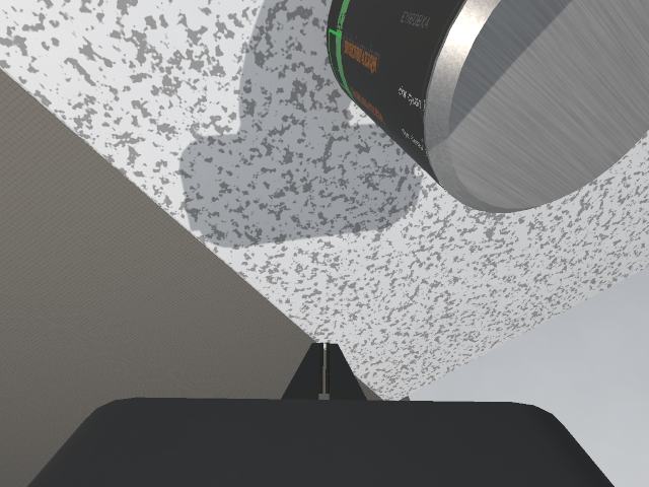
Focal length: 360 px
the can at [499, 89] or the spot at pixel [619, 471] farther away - the spot at pixel [619, 471]
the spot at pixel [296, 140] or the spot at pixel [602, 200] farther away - the spot at pixel [602, 200]
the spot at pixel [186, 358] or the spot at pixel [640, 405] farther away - the spot at pixel [186, 358]
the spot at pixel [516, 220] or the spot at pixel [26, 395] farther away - the spot at pixel [26, 395]
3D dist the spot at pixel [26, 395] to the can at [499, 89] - 61.3 inches
